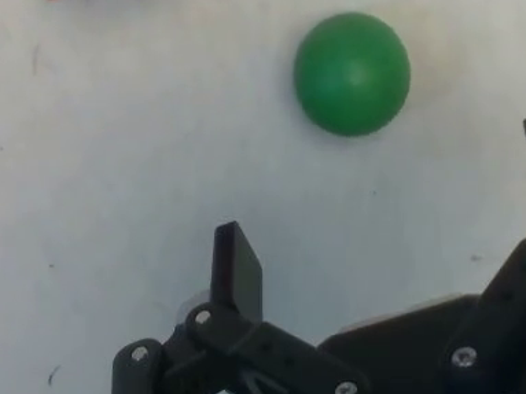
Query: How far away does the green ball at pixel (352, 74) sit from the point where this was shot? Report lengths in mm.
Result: 297 millimeters
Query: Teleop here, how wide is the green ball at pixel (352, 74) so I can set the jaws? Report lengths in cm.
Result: 4.2 centimeters
